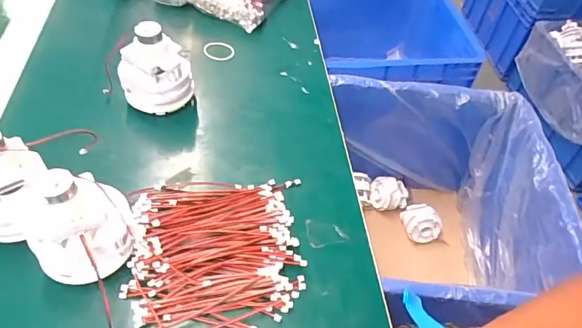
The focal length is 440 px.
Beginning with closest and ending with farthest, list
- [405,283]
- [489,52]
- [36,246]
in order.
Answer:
[36,246] → [405,283] → [489,52]

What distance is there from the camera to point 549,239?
2.090ft

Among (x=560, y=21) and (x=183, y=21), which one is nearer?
(x=183, y=21)

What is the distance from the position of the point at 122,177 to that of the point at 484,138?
0.681 meters

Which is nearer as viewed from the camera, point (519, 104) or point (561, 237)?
point (561, 237)

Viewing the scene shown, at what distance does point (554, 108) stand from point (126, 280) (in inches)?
58.35

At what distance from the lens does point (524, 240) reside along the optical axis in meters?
0.709

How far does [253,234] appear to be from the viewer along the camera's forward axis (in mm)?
348

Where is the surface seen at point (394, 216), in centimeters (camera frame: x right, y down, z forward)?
(22.0, 11.1, 94.3)

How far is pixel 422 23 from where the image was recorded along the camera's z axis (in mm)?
1335

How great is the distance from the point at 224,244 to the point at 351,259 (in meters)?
0.104

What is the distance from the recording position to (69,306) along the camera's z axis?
1.059ft

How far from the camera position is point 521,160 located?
0.748 meters

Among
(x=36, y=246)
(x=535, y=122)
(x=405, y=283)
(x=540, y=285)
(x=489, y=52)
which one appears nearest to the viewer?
(x=36, y=246)

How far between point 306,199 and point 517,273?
50.3 cm

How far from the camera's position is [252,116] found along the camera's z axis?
0.459 metres

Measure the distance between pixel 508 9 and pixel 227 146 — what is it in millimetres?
1747

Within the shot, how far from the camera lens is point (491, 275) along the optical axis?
2.624ft

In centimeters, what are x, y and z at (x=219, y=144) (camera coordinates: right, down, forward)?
(-7.0, -1.9, 43.6)

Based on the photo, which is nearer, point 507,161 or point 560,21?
point 507,161

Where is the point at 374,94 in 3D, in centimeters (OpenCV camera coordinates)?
(15.3, -12.7, 81.0)

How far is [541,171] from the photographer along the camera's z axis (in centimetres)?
68.1

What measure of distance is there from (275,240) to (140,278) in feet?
0.346
